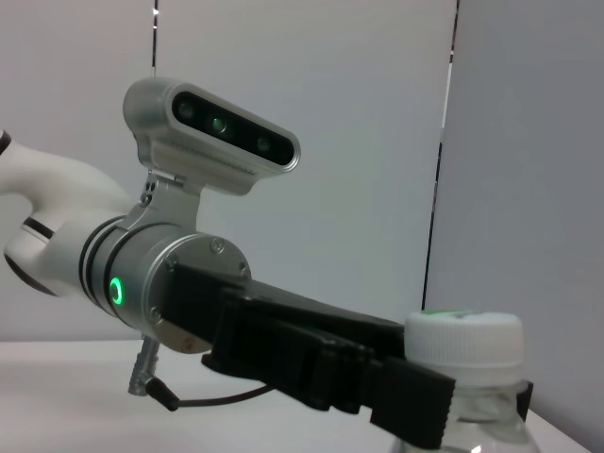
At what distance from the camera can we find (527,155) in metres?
0.679

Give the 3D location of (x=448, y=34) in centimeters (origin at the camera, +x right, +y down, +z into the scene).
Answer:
(19.7, -27.2, 80.9)

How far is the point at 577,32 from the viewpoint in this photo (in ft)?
2.022

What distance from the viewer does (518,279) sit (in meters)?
0.680

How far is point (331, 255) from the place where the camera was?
800mm

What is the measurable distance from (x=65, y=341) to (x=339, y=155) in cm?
42.1

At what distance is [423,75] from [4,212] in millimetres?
566

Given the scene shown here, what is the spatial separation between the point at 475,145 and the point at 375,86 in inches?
6.21

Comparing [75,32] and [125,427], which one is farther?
[75,32]

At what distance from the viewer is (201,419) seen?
1.732 feet

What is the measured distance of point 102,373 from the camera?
2.008 feet

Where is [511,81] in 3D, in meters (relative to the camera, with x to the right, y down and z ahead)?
(0.251, -0.181, 0.714)

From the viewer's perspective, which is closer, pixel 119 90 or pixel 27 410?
pixel 27 410

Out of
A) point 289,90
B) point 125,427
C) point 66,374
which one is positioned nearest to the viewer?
point 125,427

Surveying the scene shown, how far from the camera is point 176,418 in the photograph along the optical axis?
52.6cm

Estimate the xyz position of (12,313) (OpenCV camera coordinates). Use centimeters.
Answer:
(-34.9, 10.2, 68.1)

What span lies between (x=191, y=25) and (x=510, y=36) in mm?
394

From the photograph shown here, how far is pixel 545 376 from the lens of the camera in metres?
0.629

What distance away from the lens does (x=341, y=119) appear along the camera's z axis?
77.5 centimetres

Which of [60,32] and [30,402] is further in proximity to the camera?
[60,32]

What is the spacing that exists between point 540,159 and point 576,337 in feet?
0.663

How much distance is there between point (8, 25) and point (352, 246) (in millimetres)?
496

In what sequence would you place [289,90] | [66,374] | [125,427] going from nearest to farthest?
1. [125,427]
2. [66,374]
3. [289,90]
